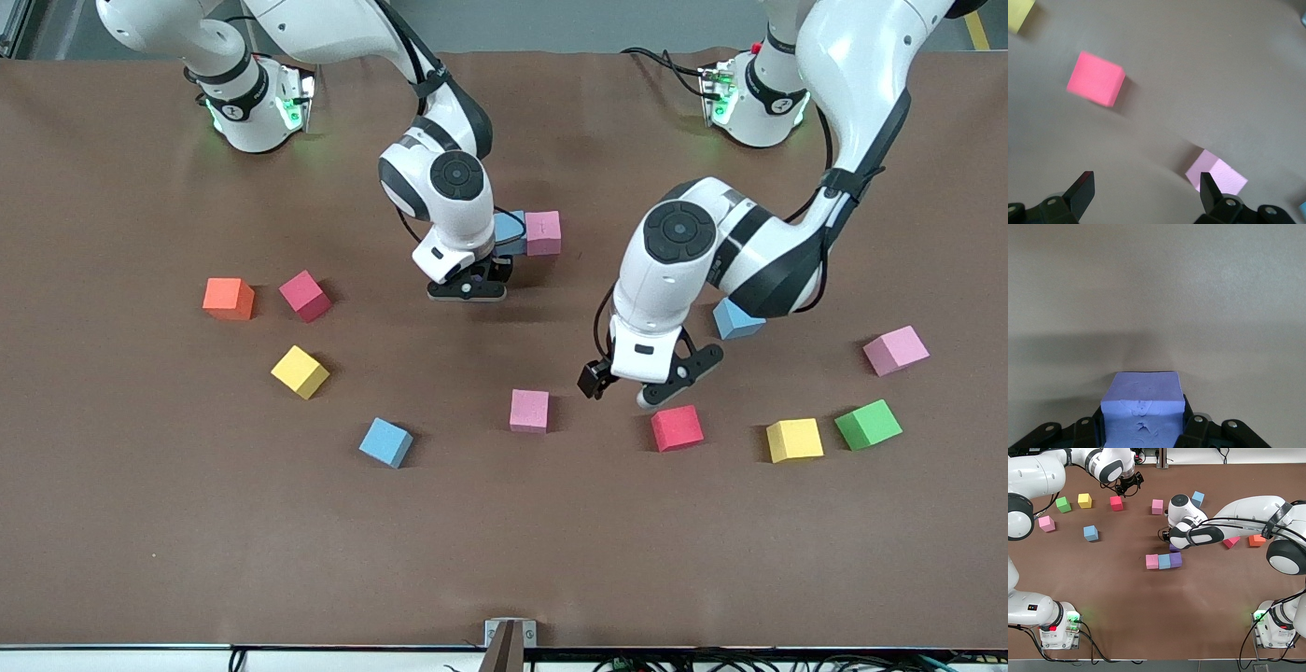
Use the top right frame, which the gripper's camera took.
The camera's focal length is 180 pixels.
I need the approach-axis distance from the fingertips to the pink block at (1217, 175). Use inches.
4.3 inches

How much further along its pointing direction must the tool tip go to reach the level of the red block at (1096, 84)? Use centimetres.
10.2 centimetres

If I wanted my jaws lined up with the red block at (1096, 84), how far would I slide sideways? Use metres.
left: 0.078 metres

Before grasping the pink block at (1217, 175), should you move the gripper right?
yes

